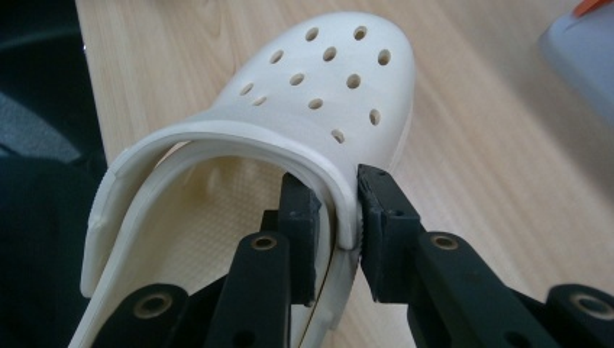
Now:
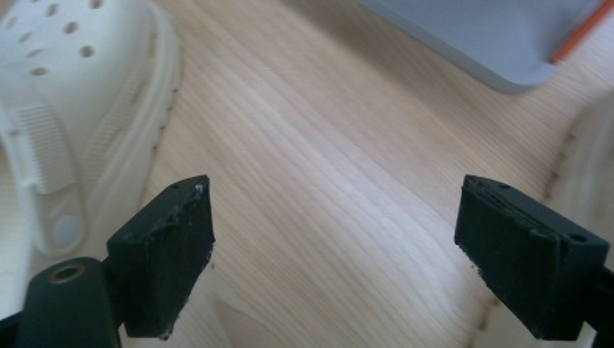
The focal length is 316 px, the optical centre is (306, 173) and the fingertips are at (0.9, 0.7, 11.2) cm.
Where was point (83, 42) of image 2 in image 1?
[372, 105]
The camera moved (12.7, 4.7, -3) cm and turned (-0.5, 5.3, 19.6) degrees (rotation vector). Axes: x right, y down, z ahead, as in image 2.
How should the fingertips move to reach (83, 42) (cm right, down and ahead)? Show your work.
In image 1: (372, 105)
Lens distortion: small
With the camera's turn undone = (372, 105) rotated by (0.5, -5.3, -19.6) degrees = (316, 90)
Disparity in x = 316 − 83 = 233 px
Pixels from centre = 316 − 306 = 10 px
Depth = (focal length × move right − pixels from centre × move ahead) / disparity = (316 × 12.7 − 10 × (-3)) / 233 = (4013.2 − (-30)) / 233 = 4043.2 / 233 = 17.4 cm
Right of the camera ≈ -12.5 cm
Down from the camera ≈ -7.2 cm
From the fingertips = (right, down, depth) − fingertips = (-12.5, -7.2, 17.4) − (0.9, 0.7, 11.2) = (-13.4, -7.9, 6.2) cm
Between the fingers? no
